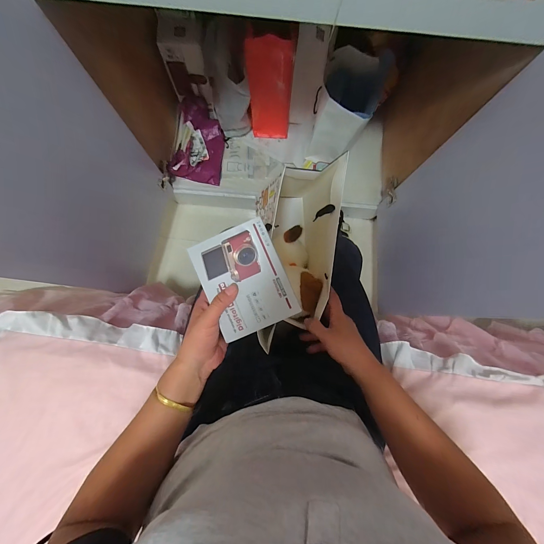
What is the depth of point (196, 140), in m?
0.859
